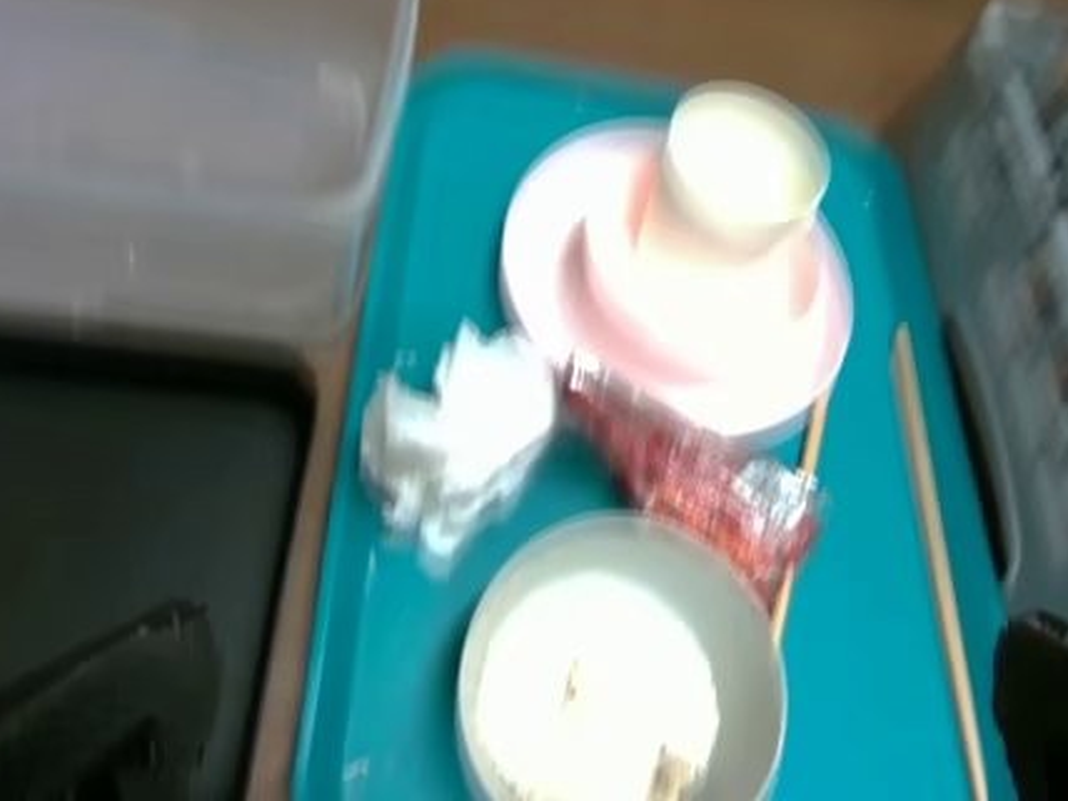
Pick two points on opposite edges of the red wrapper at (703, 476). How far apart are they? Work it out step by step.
Physical span ≈ 13.1 cm
Endpoints: (564, 372), (806, 553)
Span in the image = sqrt((806 - 564)^2 + (553 - 372)^2) = 302 px
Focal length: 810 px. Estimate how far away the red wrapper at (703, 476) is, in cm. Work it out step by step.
Depth = focal length * physical span / span in the image = 810 * 13.1 / 302 = 35.1 cm
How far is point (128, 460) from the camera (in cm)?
32.1
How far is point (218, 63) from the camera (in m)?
0.424
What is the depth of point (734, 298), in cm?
38.8
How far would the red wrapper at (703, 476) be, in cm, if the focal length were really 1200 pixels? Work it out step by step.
Depth = focal length * physical span / span in the image = 1200 * 13.1 / 302 = 52.1 cm
